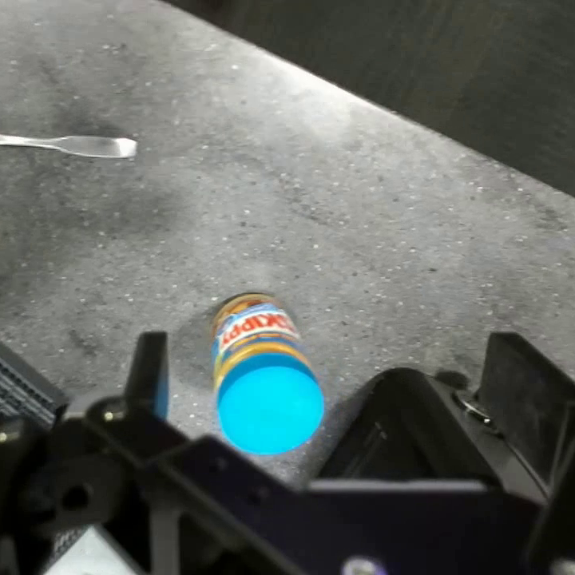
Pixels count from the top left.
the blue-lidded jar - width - 6.7 cm.
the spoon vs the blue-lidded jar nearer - The blue-lidded jar.
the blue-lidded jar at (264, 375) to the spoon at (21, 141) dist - 25.9 cm.
